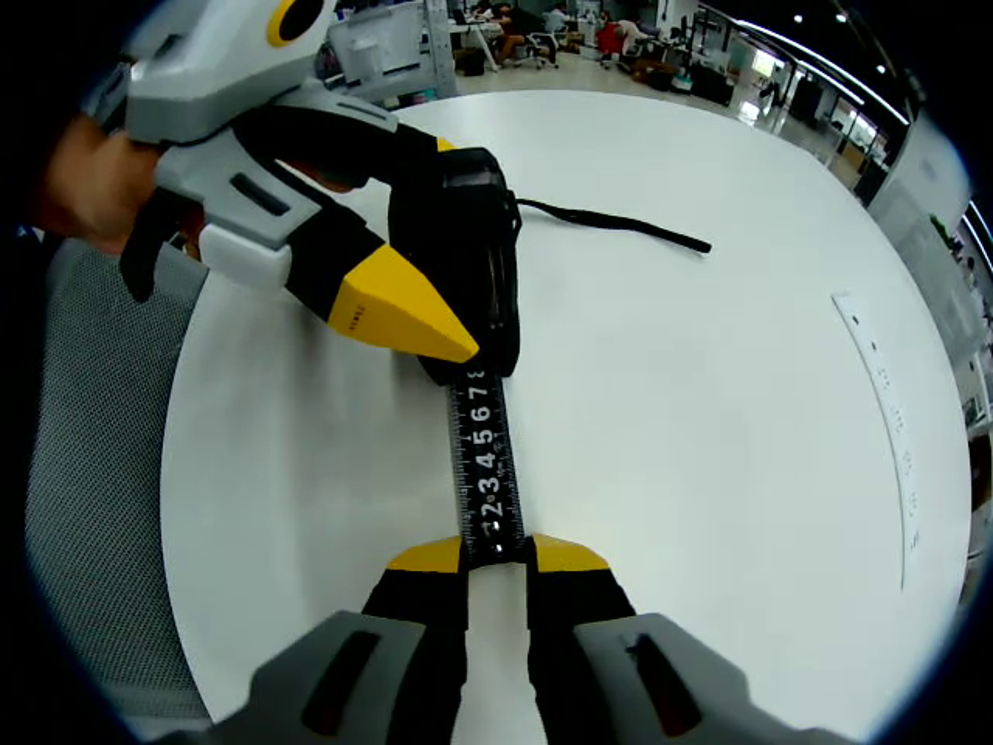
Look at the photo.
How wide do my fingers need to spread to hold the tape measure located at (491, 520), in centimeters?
2.2 cm
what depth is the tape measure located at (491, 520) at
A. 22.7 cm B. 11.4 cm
B
